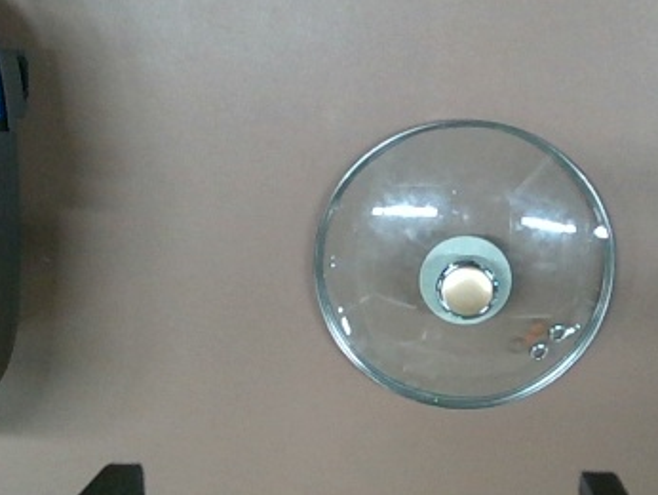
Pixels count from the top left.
[request] How far is pixel (x=404, y=27) from where the picture was taken in metres?
[reply] 0.56
[request] What distance is pixel (x=118, y=438) from the camera at in metres?
[reply] 0.67
[request] 1.1 m — is pixel (x=193, y=202) closer than that to the camera?
[reply] Yes
[request] Measure how far pixel (x=523, y=313) and pixel (x=21, y=12) are from each other. I need it in metres.
[reply] 0.46
[request] What is the Euclidean distance between pixel (x=404, y=27) and pixel (x=118, y=438) in metres?
[reply] 0.43
[request] How much distance lies between pixel (x=154, y=364) and pixel (x=333, y=337), point to point in metres?
[reply] 0.16
[request] How far does the camera sit from pixel (x=154, y=364) in metres?
[reply] 0.65
